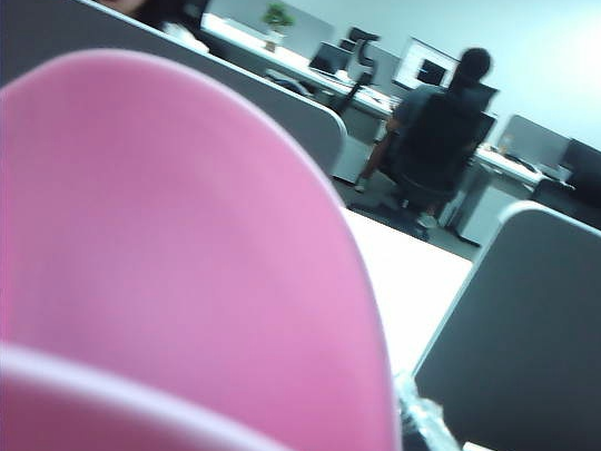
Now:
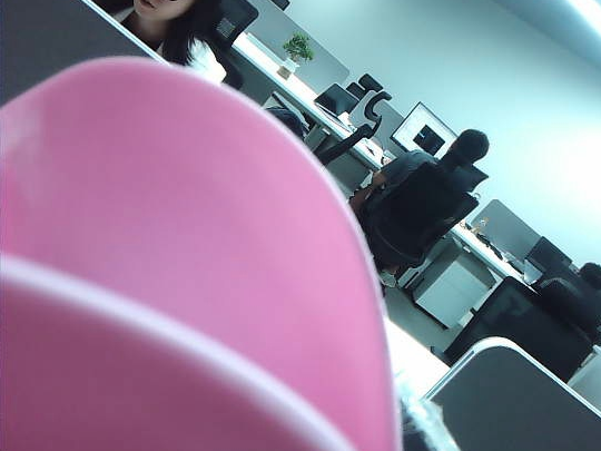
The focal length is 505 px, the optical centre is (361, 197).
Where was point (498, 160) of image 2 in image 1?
[506, 75]
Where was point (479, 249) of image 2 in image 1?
[509, 168]
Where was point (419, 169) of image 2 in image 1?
[428, 104]
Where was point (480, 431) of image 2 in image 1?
[528, 299]
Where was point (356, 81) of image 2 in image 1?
[346, 38]
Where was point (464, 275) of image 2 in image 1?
[502, 198]
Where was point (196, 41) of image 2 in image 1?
[168, 25]
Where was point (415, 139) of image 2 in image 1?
[418, 76]
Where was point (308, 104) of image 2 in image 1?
[303, 70]
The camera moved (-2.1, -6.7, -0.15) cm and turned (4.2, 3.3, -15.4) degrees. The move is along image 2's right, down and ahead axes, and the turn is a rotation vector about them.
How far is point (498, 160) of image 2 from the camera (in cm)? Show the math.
In image 1: (506, 75)
Lens distortion: small
Without the rotation = (506, 75) rotated by (-4.2, -3.3, 15.4) degrees = (495, 152)
Disparity in y = 152 - 160 = -8 px, too small to triangulate
Depth by eye ~ 453.4 cm
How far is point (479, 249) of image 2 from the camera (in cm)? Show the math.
In image 1: (509, 168)
Lens distortion: small
Without the rotation = (509, 168) rotated by (-4.2, -3.3, 15.4) degrees = (476, 241)
Disparity in y = 241 - 249 = -8 px, too small to triangulate
Depth by eye ~ 394.0 cm
